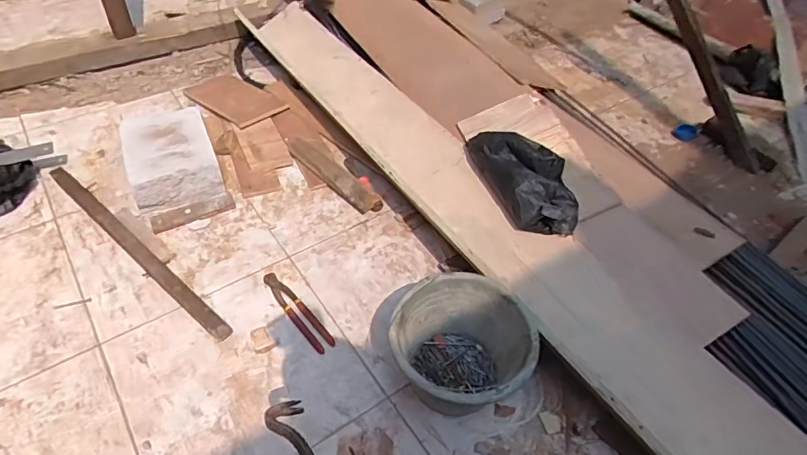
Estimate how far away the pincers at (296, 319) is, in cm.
102.1
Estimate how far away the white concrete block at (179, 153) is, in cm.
123.7
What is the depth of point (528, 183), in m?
1.09
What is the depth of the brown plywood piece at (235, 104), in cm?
149.9
